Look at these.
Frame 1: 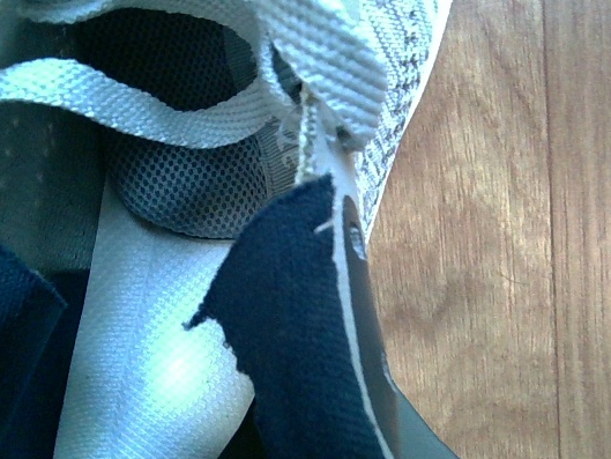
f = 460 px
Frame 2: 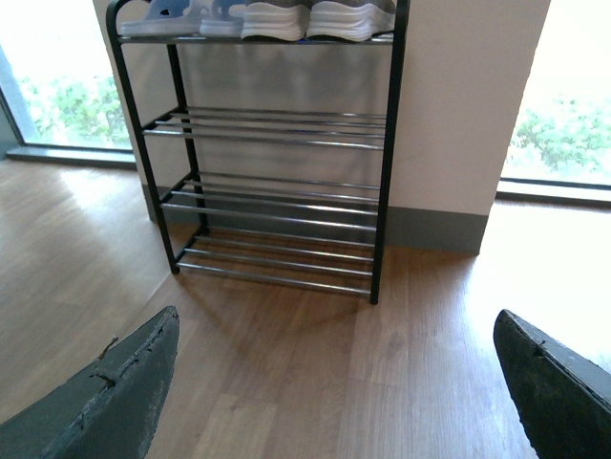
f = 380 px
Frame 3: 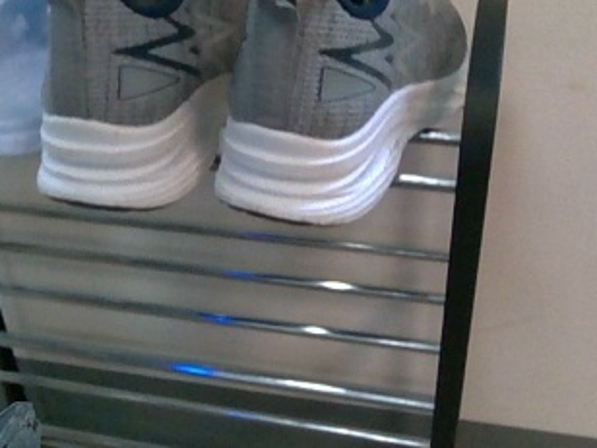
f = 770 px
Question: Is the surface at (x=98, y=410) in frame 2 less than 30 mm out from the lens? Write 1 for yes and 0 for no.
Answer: 0

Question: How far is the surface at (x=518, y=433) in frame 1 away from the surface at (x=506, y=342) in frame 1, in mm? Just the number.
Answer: 31

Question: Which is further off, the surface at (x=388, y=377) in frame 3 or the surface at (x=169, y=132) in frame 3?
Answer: surface at (x=388, y=377) in frame 3

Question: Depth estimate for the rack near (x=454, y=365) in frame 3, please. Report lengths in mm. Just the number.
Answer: 435

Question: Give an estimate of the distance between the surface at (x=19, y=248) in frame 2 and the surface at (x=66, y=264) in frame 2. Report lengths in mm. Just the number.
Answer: 201

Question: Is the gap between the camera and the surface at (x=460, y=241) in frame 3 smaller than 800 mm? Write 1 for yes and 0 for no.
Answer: 1

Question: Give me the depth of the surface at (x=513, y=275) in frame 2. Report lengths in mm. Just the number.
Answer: 910

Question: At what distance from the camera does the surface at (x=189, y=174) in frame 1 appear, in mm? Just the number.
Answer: 108

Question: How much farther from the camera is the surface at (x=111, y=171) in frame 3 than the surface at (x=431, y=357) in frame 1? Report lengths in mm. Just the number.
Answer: 229

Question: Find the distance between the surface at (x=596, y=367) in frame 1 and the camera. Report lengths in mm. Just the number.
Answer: 143

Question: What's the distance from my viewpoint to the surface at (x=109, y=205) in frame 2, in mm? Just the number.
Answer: 1300

